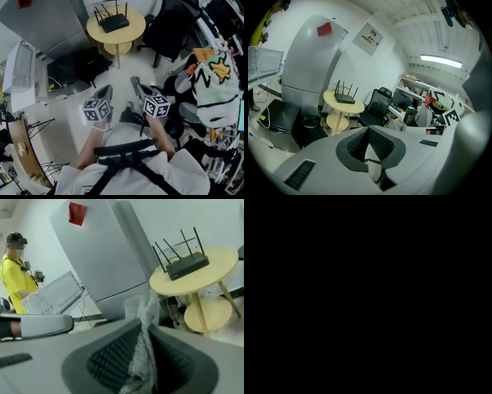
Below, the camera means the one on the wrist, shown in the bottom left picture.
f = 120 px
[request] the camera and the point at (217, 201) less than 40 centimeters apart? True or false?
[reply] False.
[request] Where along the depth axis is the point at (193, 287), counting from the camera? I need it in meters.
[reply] 0.524 meters.
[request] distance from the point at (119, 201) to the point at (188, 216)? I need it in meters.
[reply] 0.671 meters.
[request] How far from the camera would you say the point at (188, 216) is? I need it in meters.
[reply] 0.802 meters.
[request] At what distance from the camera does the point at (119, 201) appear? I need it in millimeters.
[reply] 952 millimeters.
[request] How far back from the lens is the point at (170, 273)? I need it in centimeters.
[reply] 68.2 centimeters.
